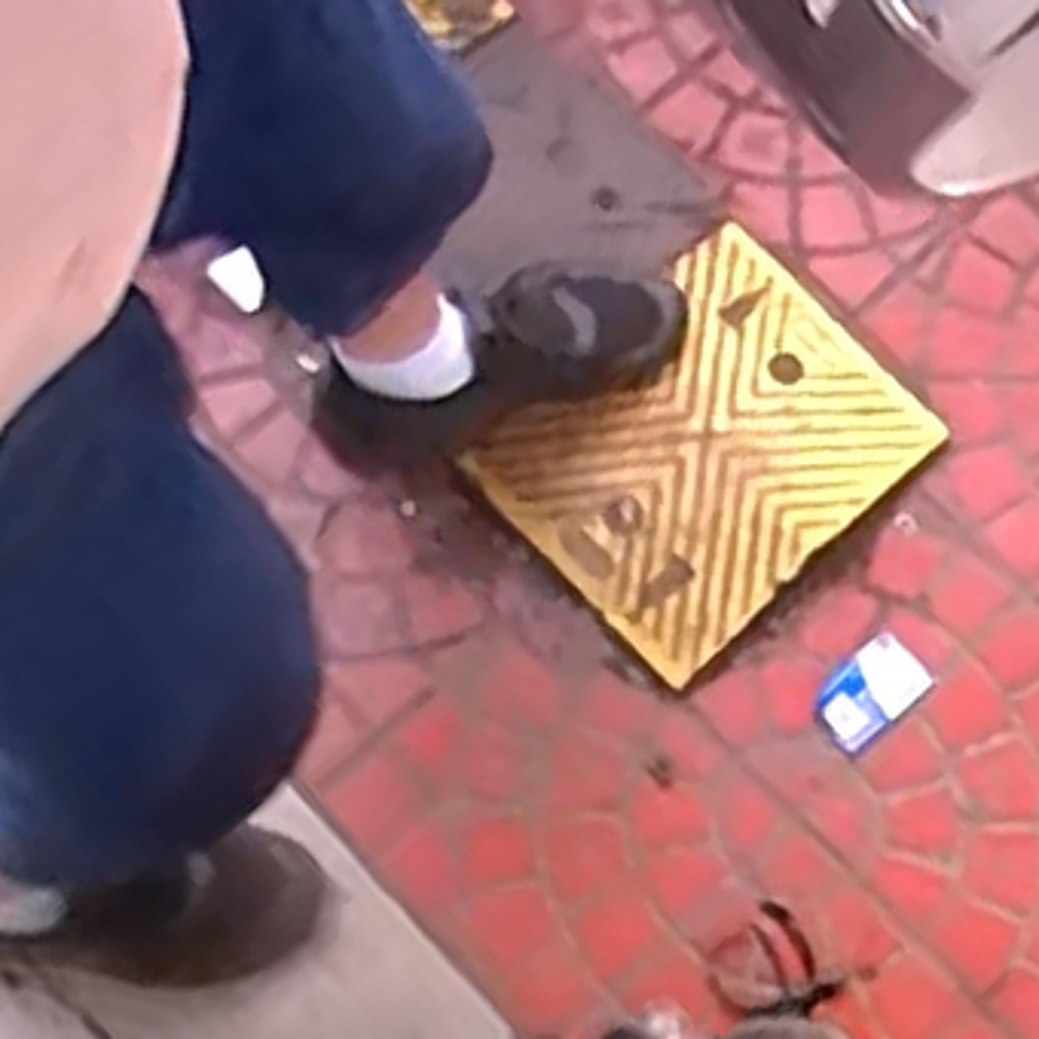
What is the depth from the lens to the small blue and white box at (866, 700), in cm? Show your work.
Opposite edges: (827, 729), (914, 654)
Real span parallel to the image plane ≈ 8.6 cm
Apparent span = √((914 − 827)² + (729 − 654)²) = 115 px
Focal length ≈ 1860 px
Depth = focal length × real span / apparent span = 1860 × 8.6 / 115 = 139.1 cm
